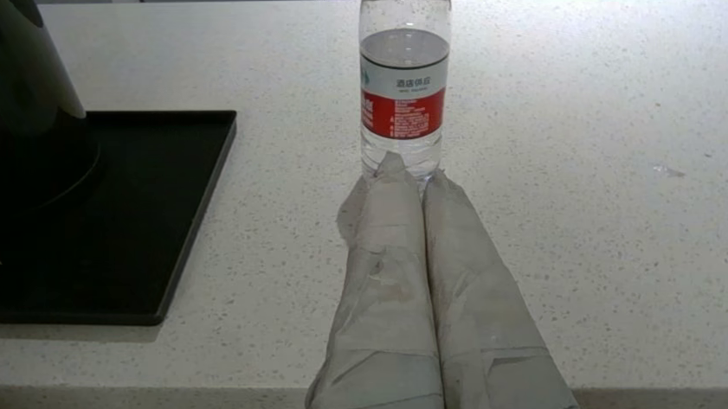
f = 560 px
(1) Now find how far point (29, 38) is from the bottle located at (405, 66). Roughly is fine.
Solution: about 260 mm
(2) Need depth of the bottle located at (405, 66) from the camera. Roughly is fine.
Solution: about 373 mm
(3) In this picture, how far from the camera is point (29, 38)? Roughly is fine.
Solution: about 391 mm
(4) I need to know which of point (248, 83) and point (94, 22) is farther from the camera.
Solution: point (94, 22)
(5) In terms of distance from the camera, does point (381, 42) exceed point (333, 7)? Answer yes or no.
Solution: no
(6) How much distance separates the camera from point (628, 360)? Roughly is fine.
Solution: about 326 mm
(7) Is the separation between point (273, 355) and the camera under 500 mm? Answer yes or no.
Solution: yes
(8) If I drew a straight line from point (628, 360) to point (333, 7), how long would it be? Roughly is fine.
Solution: about 578 mm
